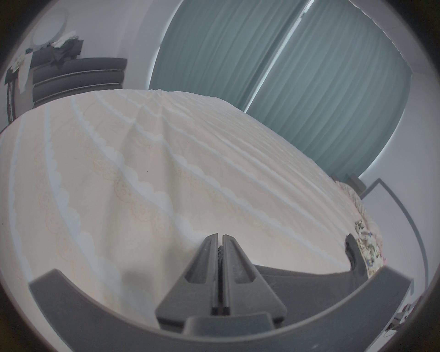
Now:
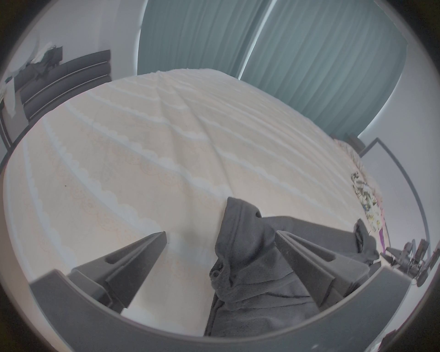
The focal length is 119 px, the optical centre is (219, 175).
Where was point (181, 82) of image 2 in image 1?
[177, 104]
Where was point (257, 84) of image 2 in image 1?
[261, 119]
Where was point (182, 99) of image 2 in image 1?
[164, 126]
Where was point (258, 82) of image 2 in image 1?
[264, 116]
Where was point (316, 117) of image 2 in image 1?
[318, 157]
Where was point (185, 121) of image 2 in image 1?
[149, 163]
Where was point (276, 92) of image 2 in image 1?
[280, 129]
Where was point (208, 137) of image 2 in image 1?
[174, 199]
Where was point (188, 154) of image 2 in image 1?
[126, 232]
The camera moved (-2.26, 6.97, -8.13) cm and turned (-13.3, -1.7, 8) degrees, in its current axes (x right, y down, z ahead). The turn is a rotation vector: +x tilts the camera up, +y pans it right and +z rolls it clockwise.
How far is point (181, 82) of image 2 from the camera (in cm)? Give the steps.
In image 1: (177, 104)
Lens distortion: too large to triangulate
Depth by eye ~ 38.0 cm
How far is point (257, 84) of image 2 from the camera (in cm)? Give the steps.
In image 1: (261, 119)
Lens distortion: too large to triangulate
Depth by eye ~ 113.3 cm
